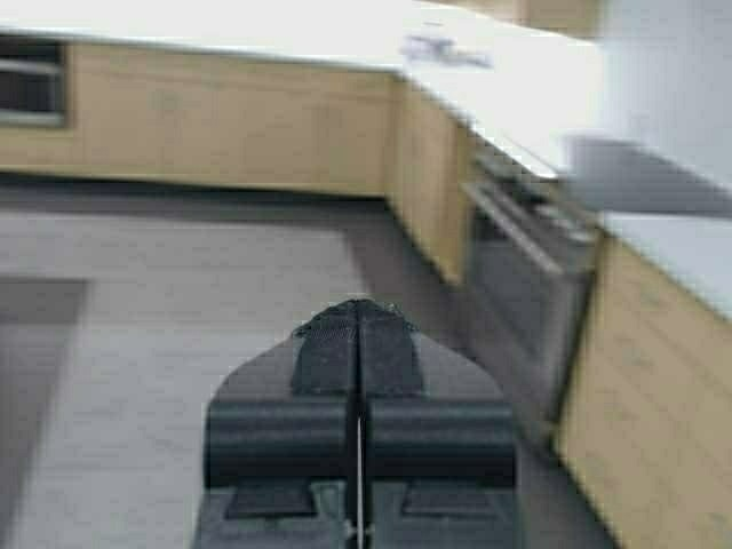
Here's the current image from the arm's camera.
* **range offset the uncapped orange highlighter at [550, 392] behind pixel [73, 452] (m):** not in frame
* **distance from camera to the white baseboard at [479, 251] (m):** not in view
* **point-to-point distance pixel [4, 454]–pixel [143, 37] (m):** 2.3
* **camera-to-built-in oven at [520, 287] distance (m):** 2.2
